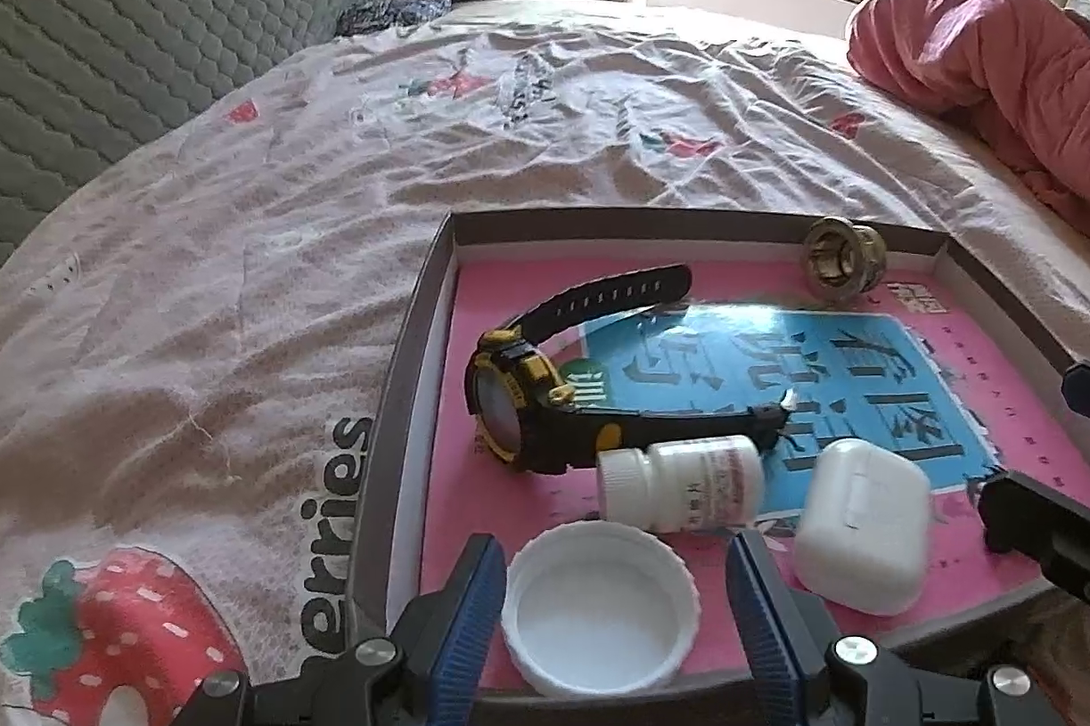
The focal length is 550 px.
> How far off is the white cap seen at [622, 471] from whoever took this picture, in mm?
151 millimeters
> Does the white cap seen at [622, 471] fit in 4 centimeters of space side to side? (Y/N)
Y
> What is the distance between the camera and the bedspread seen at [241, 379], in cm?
19 centimeters
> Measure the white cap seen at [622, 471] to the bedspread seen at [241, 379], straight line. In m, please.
0.17 meters
